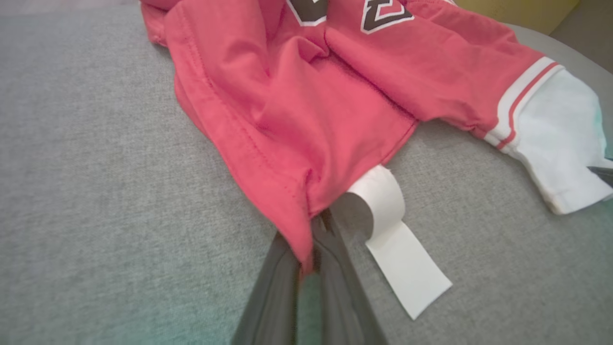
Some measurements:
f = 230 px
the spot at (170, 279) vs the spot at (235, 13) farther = the spot at (235, 13)
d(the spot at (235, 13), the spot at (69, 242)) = 0.135 m
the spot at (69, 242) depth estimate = 0.085 m
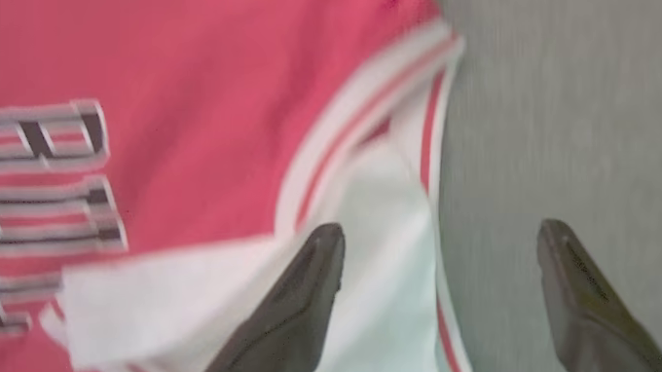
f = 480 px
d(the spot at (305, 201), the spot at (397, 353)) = 0.066 m
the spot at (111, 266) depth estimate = 0.206 m
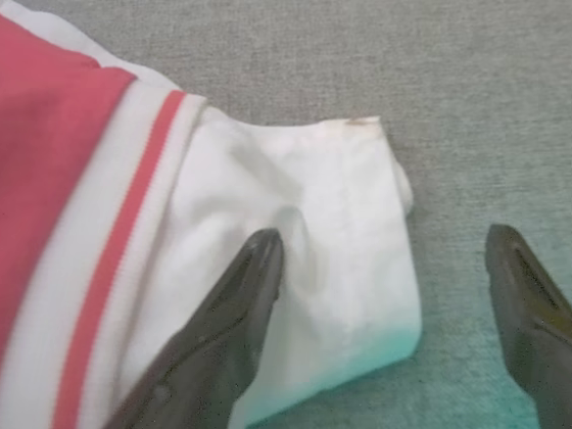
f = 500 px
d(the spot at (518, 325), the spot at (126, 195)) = 0.080 m
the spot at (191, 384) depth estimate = 0.076 m
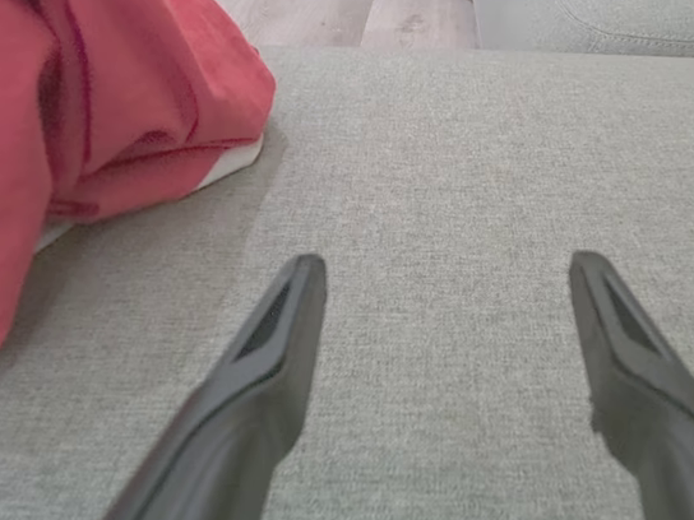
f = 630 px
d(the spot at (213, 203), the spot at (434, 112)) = 0.117 m
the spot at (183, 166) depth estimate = 0.247 m
